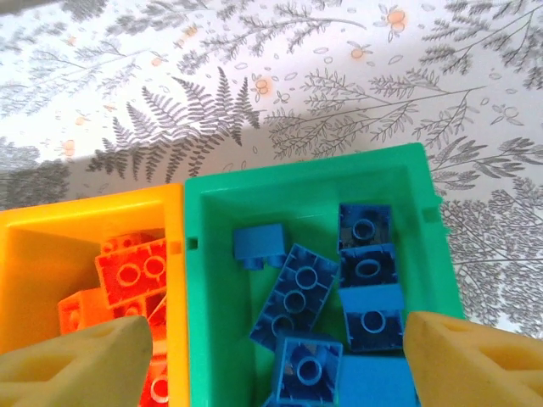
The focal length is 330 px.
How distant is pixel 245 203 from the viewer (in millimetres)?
185

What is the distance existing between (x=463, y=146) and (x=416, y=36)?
0.095 metres

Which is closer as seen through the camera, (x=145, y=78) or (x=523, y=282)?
(x=523, y=282)

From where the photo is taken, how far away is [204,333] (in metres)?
0.150

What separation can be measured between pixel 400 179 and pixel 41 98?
34.2 cm

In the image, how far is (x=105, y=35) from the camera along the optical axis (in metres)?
0.323

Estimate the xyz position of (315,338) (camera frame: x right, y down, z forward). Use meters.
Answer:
(0.022, 0.071, 0.174)

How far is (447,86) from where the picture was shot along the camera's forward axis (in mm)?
237

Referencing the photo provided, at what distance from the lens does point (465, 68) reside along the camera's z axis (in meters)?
0.238

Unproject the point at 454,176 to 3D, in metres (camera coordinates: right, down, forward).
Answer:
(0.121, -0.018, 0.221)

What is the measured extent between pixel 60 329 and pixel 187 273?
0.121 metres

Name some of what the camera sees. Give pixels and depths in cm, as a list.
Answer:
- green bin (305, 169): 16.1 cm

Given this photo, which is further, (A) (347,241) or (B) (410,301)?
(A) (347,241)

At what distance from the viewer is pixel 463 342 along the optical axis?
0.234 feet

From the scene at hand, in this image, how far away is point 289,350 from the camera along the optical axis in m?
0.171

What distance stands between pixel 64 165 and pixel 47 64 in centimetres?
12.1

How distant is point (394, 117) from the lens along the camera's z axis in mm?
240

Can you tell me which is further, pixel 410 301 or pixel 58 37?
pixel 58 37
